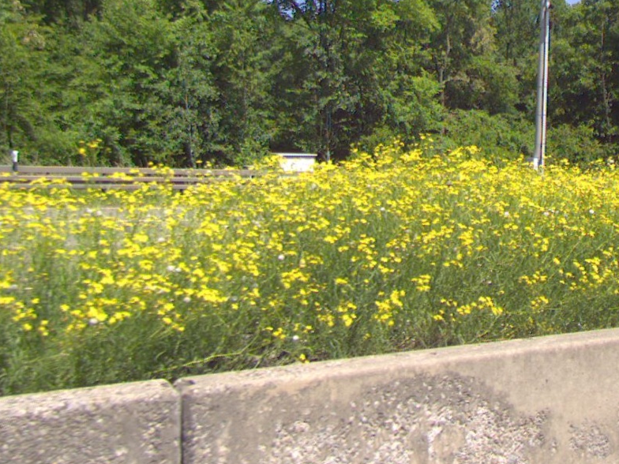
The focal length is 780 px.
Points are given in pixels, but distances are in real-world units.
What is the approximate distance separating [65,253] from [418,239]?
4.12 feet

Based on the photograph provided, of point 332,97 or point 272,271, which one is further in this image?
point 332,97

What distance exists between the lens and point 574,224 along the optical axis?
3407mm

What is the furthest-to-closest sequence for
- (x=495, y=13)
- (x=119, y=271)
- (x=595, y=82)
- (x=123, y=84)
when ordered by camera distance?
(x=495, y=13) > (x=595, y=82) > (x=123, y=84) > (x=119, y=271)

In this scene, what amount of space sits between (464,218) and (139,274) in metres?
1.36

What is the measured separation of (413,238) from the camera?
9.68 feet

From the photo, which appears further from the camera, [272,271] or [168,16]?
[168,16]

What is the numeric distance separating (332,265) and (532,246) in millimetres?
826

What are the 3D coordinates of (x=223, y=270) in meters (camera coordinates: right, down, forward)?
(-0.29, 0.12, 2.76)

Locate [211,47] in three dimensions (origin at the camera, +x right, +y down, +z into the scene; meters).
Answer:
(-3.82, -7.08, 31.16)

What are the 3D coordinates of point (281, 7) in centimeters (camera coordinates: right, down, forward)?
(-127, -1000, 3574)

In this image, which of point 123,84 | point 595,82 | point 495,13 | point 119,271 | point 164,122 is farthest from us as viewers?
point 495,13

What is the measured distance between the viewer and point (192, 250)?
118 inches

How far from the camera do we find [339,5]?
34335 millimetres

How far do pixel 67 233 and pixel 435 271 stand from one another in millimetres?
1413

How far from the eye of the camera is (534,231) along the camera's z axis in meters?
3.27

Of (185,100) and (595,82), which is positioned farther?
(595,82)

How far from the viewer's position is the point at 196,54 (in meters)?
32.1

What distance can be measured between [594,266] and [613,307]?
0.53 meters

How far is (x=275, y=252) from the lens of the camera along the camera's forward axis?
2827 millimetres

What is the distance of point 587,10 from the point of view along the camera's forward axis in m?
38.2

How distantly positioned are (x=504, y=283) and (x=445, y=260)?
0.36m

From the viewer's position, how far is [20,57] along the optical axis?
30311 mm
